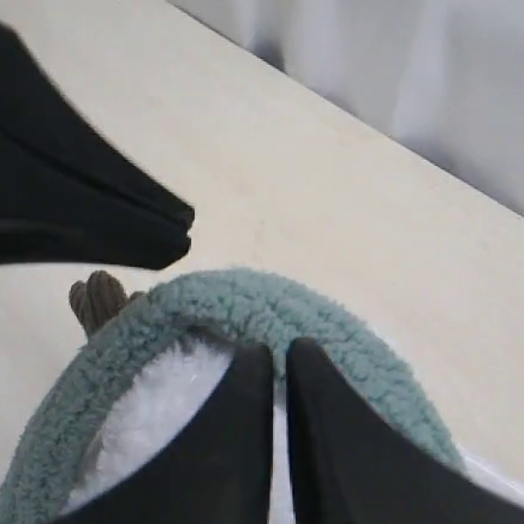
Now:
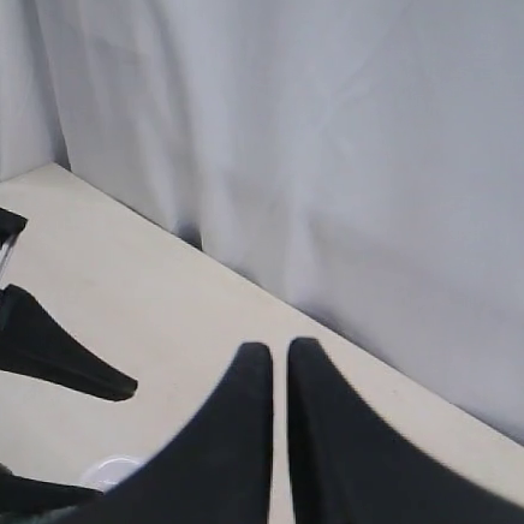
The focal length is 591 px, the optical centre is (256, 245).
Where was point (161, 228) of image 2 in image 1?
[234, 44]
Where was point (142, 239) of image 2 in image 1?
[212, 57]
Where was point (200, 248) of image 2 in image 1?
[282, 68]
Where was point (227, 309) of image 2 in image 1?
[320, 142]
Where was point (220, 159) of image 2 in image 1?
out of view
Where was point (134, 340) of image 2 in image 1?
[212, 172]
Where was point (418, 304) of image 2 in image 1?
out of view
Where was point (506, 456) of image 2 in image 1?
out of view
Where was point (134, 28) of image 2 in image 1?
out of view
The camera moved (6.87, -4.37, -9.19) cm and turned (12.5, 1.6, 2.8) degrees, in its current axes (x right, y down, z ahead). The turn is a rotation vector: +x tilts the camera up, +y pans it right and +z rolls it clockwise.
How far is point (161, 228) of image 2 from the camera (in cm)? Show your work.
Match in image 1: (234, 44)
Lens distortion: small
Corrected for the turn = (234, 44) rotated by (-12.5, -1.6, -2.8) degrees = (213, 181)
Parallax in x = 213 - 161 = 52 px
Pixels from centre = 213 - 256 = -43 px
Depth = (focal length * move right - pixels from centre * move ahead) / parallax = (591 * 6.87 - (-43) * (-9.19)) / 52 = (4060.17 - 395.17) / 52 = 3665 / 52 = 70.5 cm
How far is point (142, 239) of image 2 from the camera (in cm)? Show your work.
Match in image 1: (212, 57)
Lens distortion: small
Corrected for the turn = (212, 57) rotated by (-12.5, -1.6, -2.8) degrees = (192, 194)
Parallax in x = 192 - 142 = 50 px
Pixels from centre = 192 - 256 = -64 px
Depth = (focal length * move right - pixels from centre * move ahead) / parallax = (591 * 6.87 - (-64) * (-9.19)) / 50 = (4060.17 - 588.16) / 50 = 3472.01 / 50 = 69.4 cm
